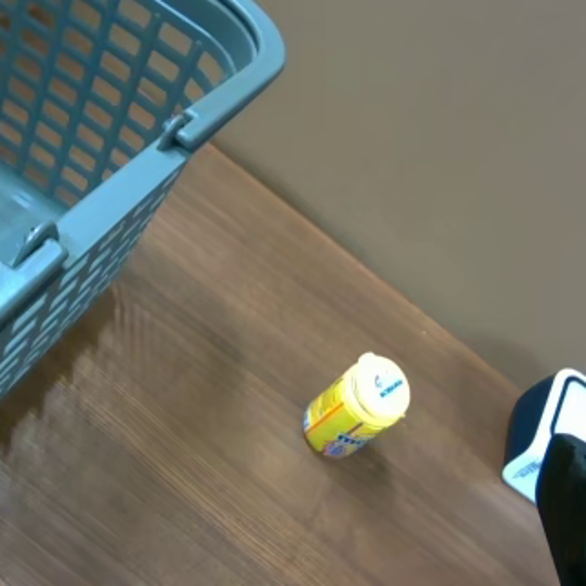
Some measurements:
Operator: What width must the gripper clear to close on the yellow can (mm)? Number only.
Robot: 53
